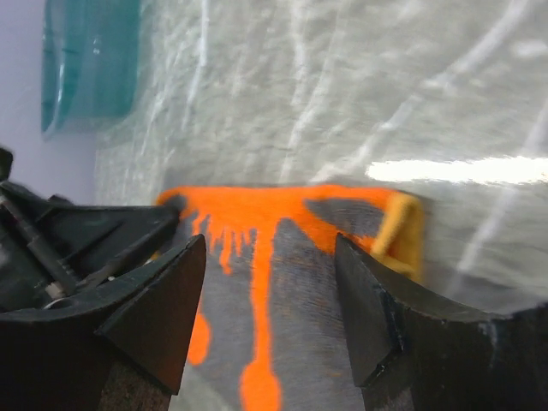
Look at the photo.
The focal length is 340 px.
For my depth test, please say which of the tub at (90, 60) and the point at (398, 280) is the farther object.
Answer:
The tub at (90, 60) lies farther out.
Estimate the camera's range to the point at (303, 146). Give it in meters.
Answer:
Around 0.180 m.
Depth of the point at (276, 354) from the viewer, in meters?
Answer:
Roughly 0.183 m.
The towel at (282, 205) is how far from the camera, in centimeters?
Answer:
About 18.2 cm.
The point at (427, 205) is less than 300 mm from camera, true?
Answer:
Yep
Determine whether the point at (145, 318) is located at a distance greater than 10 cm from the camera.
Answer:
Nope
